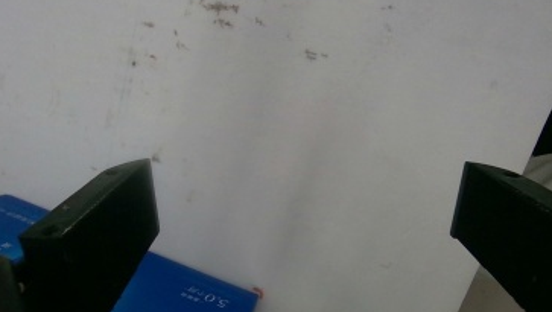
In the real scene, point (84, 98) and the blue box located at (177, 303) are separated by 17.7 centimetres, point to point.
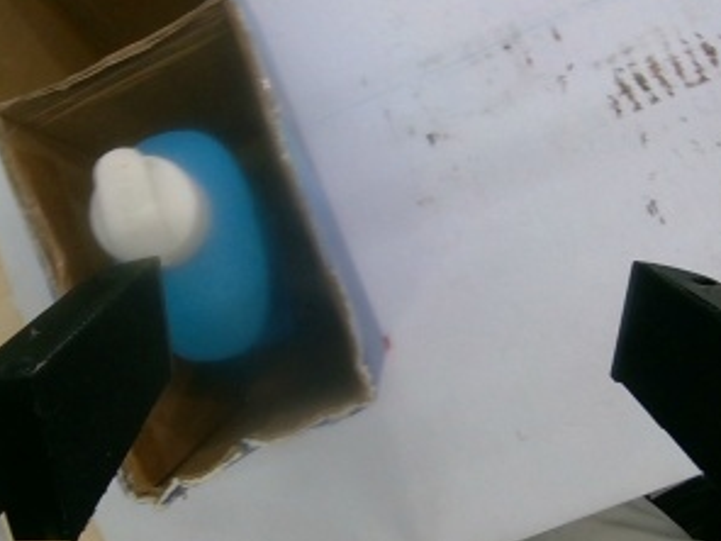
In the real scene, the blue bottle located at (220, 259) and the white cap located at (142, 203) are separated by 3.2 centimetres, point to point.
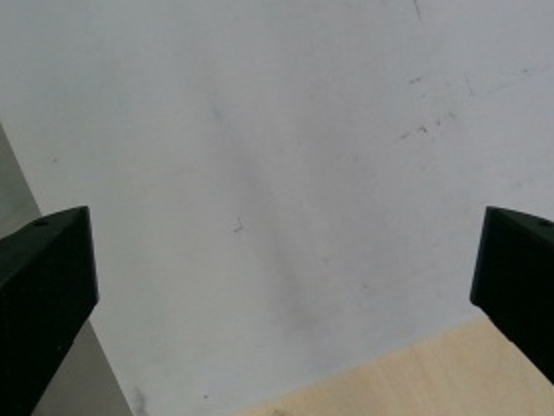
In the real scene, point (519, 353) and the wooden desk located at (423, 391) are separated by 6.5 centimetres, point to point.
